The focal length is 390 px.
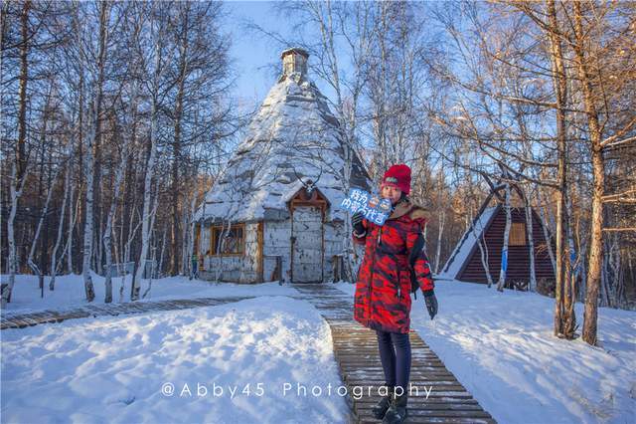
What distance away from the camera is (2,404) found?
3.13 meters

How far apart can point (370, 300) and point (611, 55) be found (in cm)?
457

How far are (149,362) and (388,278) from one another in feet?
9.19

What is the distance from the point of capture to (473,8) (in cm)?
970

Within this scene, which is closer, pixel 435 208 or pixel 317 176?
pixel 317 176

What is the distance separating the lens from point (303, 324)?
602 centimetres

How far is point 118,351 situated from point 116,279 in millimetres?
10626

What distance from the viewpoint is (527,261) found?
17859 millimetres

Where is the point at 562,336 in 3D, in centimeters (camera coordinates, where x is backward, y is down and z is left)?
(-584, 187, -368)

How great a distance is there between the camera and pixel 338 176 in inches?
461

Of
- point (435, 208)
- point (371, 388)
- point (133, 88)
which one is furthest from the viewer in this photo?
point (435, 208)

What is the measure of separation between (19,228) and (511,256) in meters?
26.5

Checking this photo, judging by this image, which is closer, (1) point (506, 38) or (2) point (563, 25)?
(2) point (563, 25)

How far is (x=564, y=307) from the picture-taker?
591 centimetres

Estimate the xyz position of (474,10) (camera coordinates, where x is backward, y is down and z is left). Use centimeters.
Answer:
(-973, -503, -391)

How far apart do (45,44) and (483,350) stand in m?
8.44

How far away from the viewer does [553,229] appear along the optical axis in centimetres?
1577

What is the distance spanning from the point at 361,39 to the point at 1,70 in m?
8.48

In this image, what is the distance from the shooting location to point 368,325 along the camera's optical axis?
314 centimetres

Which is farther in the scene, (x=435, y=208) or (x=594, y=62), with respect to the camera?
(x=435, y=208)

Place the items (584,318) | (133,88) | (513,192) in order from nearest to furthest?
1. (584,318)
2. (133,88)
3. (513,192)

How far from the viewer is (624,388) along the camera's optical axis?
15.1ft

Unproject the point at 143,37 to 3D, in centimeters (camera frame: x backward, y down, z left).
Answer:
(-896, -402, 402)
